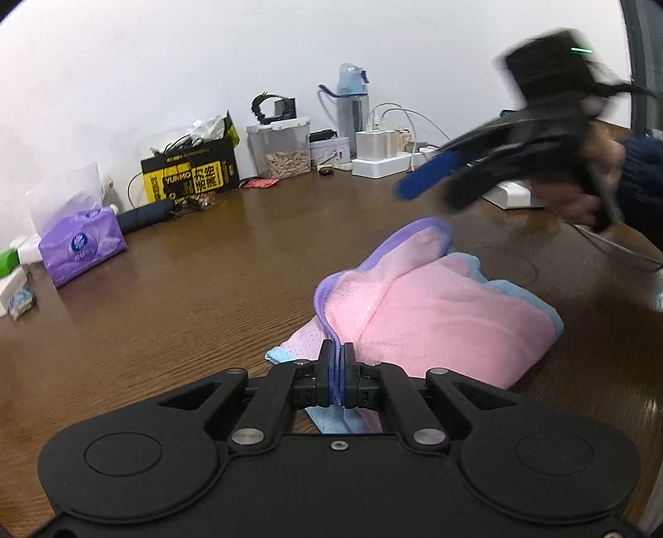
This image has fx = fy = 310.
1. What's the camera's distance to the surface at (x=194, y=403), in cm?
7.7 cm
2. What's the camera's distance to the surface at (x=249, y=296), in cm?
26.1 cm
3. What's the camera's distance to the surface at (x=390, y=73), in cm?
72.4 cm
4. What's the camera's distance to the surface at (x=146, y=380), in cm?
17.8 cm
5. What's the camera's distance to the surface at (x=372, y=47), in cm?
66.5 cm
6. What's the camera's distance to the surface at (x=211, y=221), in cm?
44.7 cm
